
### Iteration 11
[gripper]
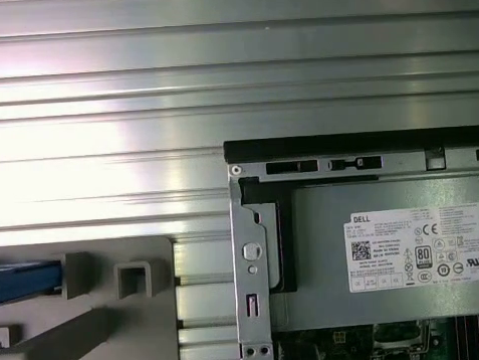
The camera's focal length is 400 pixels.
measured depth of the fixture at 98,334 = 34.3 cm
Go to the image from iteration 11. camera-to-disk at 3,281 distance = 25.9 cm
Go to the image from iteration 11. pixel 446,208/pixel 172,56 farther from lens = pixel 172,56

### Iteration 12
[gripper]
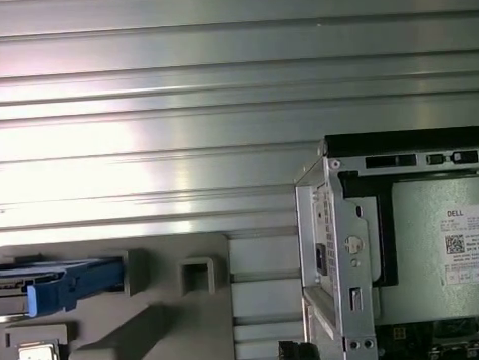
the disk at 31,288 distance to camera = 20.7 cm

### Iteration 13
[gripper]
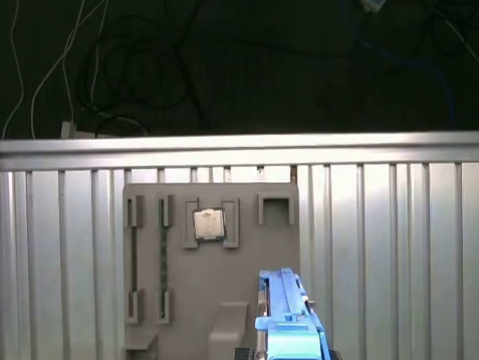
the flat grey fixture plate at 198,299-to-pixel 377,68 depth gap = 84.7 cm
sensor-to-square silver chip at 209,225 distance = 45.5 cm
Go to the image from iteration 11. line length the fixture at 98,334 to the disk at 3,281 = 11.3 cm
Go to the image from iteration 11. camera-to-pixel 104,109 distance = 39.0 cm

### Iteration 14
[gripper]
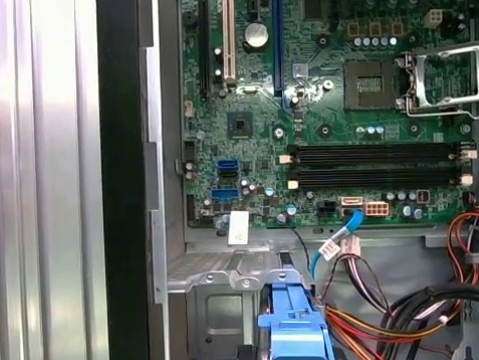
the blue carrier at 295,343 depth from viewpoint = 12.0 cm
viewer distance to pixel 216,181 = 33.5 cm
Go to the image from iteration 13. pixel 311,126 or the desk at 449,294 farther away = pixel 311,126
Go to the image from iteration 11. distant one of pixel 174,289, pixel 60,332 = pixel 174,289

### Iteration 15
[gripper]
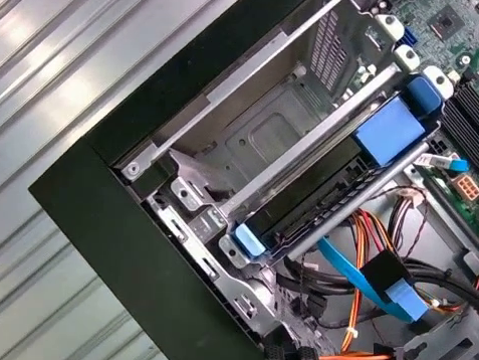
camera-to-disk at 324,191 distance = 18.7 cm
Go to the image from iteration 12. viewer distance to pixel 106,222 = 37.6 cm
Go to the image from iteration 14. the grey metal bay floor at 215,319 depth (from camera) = 34.4 cm

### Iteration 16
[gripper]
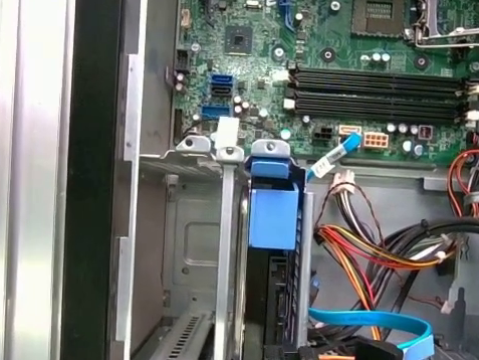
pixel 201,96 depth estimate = 32.3 cm
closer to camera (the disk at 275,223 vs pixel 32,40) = the disk at 275,223
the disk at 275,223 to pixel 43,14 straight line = 29.6 cm
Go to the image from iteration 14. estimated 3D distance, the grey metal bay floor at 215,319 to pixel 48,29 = 29.5 cm
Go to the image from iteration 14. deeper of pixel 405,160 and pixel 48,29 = pixel 48,29
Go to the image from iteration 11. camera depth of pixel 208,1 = 39.7 cm
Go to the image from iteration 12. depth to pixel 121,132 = 38.5 cm
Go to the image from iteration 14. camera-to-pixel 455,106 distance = 31.2 cm
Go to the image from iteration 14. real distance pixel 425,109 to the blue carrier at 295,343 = 26.9 cm
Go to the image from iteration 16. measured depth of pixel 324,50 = 31.8 cm
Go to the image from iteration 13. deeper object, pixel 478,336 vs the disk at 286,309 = pixel 478,336
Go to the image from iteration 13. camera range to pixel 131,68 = 136.1 cm
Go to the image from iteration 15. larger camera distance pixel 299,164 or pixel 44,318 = pixel 44,318
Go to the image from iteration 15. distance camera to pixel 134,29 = 36.4 cm
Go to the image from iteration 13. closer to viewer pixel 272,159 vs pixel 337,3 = pixel 272,159
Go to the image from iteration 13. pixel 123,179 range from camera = 48.6 cm
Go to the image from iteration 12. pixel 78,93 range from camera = 39.2 cm
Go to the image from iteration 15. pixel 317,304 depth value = 26.8 cm
